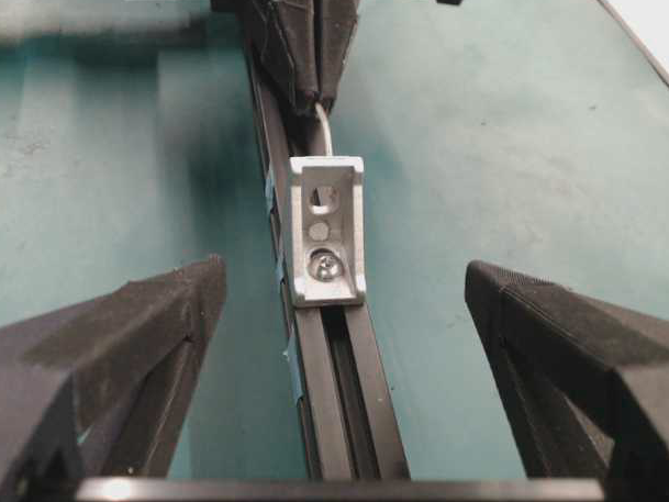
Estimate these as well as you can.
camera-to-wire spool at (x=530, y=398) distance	not found
closer one (pixel (x=668, y=223), the black rail at (x=338, y=426))	the black rail at (x=338, y=426)
